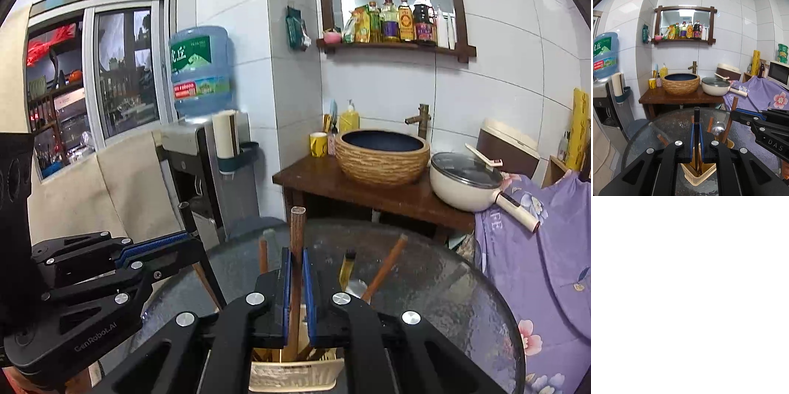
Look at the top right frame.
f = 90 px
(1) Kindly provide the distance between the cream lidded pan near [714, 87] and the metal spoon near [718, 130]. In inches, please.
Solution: Around 22.5 inches
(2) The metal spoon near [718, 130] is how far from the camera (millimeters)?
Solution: Around 247 millimeters
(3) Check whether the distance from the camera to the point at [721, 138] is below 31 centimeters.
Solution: Yes
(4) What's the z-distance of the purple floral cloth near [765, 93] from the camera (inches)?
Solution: Around 28.7 inches
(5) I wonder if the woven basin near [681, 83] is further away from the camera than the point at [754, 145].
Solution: Yes
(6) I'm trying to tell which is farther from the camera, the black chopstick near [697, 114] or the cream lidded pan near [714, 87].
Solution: The cream lidded pan
